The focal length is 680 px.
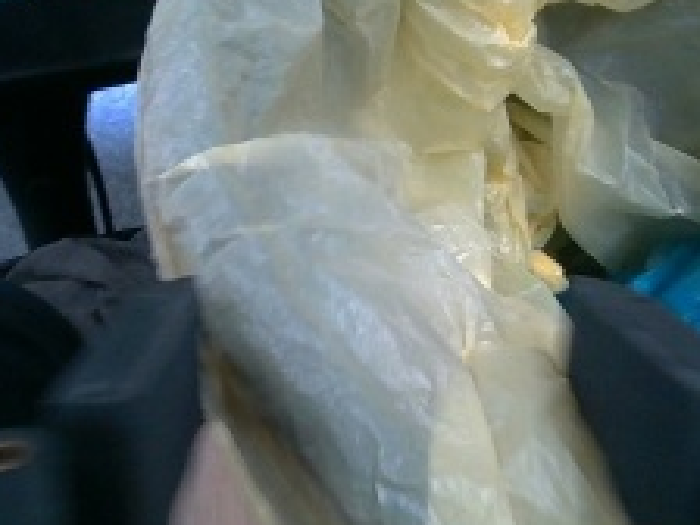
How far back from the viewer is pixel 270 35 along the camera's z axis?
5.69 inches

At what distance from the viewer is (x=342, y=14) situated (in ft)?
0.540

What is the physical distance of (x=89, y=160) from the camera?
1.797ft

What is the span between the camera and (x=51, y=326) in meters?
0.408

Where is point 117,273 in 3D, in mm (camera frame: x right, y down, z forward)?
(-164, 8, 472)

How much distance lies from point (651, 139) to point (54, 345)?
0.335 meters

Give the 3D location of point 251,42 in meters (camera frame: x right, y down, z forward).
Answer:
(-0.021, -0.046, 0.141)

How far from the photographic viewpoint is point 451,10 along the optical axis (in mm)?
183

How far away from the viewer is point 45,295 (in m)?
0.458

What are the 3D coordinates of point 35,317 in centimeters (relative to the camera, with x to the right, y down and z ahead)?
(-19.3, 3.4, 40.8)

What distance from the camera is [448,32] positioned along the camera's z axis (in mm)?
184

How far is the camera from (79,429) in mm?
67

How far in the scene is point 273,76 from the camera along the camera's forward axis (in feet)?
0.456
